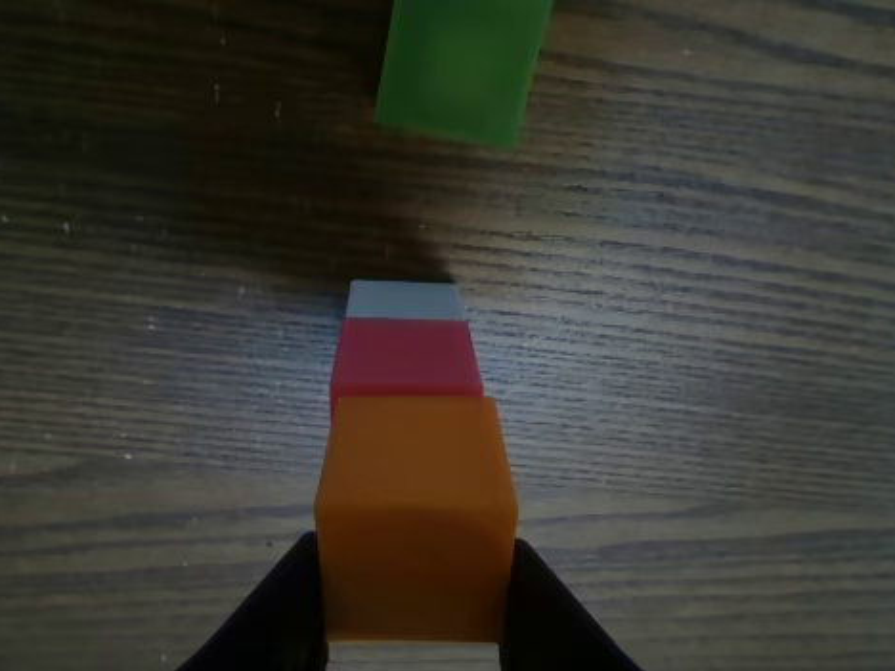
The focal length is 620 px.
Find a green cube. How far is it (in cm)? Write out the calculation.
Pixel: (463, 48)
Edge pixels: (386, 49), (533, 75)
Size in pixels = sqrt((533 - 386)^2 + (75 - 49)^2) = 149 px
Actual size ≈ 2.5 cm
Depth = focal length * actual size / size in pixels = 620 * 2.5 / 149 = 10.4 cm
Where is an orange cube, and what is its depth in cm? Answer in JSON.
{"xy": [415, 497], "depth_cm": 7.9}
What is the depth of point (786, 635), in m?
0.206
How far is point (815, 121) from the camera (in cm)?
13.4
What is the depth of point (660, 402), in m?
0.165
